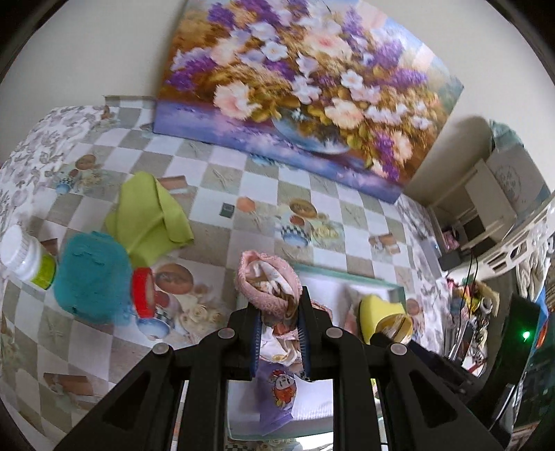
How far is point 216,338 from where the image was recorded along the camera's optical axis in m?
0.073

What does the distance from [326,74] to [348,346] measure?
0.399 metres

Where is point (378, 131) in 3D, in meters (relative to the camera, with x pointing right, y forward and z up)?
(0.209, 0.361, 0.220)

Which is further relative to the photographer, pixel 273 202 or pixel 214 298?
pixel 273 202

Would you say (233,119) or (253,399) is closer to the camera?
(253,399)

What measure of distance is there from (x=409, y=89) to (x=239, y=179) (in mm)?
392

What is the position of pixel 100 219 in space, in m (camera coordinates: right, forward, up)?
(-0.261, 0.234, 0.027)

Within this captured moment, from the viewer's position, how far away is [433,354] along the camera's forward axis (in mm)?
149

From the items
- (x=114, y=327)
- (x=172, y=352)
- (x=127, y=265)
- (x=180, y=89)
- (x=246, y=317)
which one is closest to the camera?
(x=172, y=352)

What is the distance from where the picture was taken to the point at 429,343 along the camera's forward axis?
0.335 metres

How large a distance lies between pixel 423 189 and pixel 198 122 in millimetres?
666

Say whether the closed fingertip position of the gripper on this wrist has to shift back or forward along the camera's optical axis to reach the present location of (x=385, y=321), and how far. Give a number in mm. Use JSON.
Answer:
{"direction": "forward", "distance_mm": 46}

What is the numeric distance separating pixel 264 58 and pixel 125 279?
1.240 feet

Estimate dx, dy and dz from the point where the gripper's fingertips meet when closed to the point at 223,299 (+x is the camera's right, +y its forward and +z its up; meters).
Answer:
(-0.067, 0.126, -0.043)

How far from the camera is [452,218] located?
0.686 metres

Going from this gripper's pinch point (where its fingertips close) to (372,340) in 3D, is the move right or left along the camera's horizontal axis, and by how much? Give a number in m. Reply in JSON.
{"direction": "right", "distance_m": 0.091}

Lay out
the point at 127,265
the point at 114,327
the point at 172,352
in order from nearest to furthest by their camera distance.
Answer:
the point at 172,352
the point at 127,265
the point at 114,327

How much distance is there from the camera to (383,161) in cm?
40.9

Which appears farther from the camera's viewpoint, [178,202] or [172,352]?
[178,202]

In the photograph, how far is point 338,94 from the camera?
313mm

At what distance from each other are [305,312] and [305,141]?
36.6 centimetres

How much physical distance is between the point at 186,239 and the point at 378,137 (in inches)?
16.07

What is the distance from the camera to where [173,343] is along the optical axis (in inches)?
8.19

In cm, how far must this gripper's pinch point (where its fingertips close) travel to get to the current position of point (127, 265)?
14.6

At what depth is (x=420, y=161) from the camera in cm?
40.2

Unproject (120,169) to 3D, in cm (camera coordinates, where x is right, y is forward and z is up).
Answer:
(-26.9, 28.1, 12.0)

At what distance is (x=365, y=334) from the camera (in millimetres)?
257
